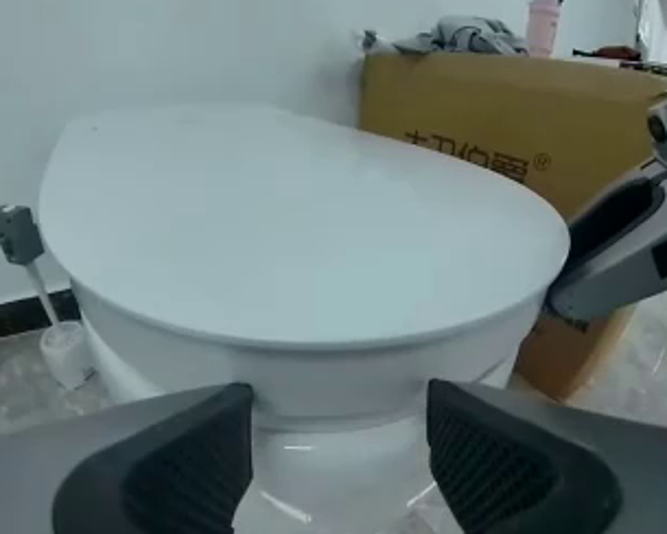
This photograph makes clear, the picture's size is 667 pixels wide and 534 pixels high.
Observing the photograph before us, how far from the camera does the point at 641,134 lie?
37.2 cm

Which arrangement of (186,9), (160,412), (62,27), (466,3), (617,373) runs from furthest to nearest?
(466,3) > (617,373) > (186,9) > (62,27) > (160,412)

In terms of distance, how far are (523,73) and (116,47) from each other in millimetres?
821

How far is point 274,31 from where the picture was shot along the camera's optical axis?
2.232ft

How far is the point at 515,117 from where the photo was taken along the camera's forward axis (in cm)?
54.3

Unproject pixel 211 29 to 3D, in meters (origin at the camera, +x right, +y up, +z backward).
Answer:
(-0.282, 0.528, -0.607)

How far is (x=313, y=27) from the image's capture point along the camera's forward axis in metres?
0.721

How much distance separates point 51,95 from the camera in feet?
1.647

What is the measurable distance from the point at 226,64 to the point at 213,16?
115 mm

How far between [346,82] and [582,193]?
2.234 feet

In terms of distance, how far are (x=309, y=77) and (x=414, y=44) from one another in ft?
0.954

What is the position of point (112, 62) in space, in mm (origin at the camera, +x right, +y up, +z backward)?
(-469, 414, -538)

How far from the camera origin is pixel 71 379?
569 mm

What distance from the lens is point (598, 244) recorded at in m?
0.190

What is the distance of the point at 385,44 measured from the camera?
0.742 m

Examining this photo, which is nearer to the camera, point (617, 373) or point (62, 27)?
point (62, 27)

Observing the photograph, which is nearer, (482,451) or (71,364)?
(482,451)

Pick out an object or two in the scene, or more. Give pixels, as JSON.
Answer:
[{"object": "lid", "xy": [294, 219]}, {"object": "toilet brush", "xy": [25, 250]}]
